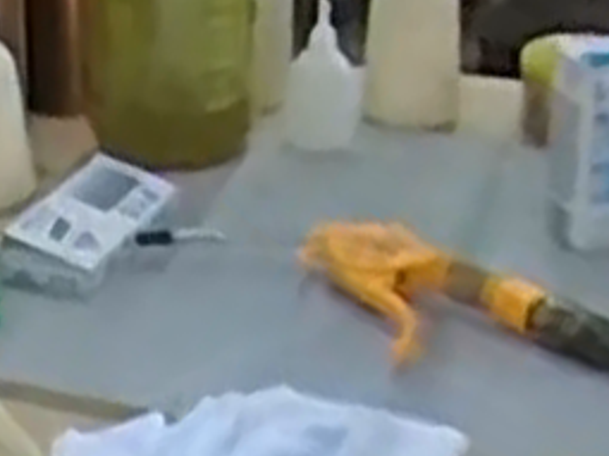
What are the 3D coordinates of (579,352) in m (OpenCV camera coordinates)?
(0.133, 0.060, 0.926)

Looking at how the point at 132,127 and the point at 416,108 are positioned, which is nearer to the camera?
the point at 132,127

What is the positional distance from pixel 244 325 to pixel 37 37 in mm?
348

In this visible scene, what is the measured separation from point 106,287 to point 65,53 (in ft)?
0.906

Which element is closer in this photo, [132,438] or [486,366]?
[132,438]

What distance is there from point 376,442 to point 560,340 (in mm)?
141

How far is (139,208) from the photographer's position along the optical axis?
105.0 centimetres

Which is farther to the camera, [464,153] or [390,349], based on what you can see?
[464,153]

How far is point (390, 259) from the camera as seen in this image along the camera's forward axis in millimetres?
988

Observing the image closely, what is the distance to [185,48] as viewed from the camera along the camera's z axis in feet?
3.809

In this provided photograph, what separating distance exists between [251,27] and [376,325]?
29.7cm

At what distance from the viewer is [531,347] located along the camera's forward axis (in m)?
0.937

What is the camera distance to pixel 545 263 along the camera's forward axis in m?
1.125

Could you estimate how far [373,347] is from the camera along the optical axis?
967 mm

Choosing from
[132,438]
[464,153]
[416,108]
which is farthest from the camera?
[416,108]

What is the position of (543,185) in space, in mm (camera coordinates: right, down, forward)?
(141, -26, 1122)

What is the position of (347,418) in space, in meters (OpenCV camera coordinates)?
(0.019, 0.085, 0.829)

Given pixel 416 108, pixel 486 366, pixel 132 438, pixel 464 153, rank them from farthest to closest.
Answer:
pixel 416 108 > pixel 464 153 > pixel 486 366 > pixel 132 438

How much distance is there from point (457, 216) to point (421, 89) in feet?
0.619

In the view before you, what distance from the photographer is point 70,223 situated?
1.009m

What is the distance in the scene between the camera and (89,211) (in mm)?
1028

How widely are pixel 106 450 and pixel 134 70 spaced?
408 mm

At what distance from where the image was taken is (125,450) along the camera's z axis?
82.7cm
